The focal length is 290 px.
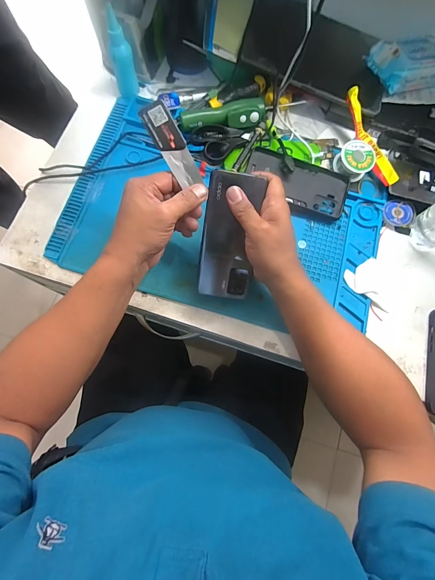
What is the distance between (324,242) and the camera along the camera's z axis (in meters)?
0.446

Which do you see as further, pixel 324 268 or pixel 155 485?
pixel 324 268

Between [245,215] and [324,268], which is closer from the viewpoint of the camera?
[245,215]

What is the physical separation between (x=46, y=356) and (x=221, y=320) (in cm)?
21.8

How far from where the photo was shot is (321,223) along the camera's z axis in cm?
45.2

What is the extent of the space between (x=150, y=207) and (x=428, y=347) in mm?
425

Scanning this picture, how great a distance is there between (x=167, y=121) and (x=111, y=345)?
42.2 cm

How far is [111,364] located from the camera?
1.867ft

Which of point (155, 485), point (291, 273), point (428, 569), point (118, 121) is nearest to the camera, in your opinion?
point (428, 569)

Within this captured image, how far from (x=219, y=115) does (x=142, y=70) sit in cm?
17.0

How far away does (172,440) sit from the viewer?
34.7cm

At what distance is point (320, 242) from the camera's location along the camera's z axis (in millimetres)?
446

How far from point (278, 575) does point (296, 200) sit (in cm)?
43.2

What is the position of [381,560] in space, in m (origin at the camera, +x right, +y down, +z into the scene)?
(0.131, 0.215, 0.227)

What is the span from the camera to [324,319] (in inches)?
13.09

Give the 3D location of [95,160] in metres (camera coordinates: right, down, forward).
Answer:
(-0.197, -0.209, 0.460)

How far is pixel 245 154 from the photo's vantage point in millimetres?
448

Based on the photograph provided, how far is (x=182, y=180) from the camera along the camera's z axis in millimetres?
346

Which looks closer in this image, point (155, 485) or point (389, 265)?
point (155, 485)

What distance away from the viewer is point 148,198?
322 mm

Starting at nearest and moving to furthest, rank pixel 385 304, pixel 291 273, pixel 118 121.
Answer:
1. pixel 291 273
2. pixel 385 304
3. pixel 118 121

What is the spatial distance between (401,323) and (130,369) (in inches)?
18.94

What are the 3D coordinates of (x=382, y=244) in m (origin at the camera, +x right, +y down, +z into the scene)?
(0.259, -0.072, 0.448)
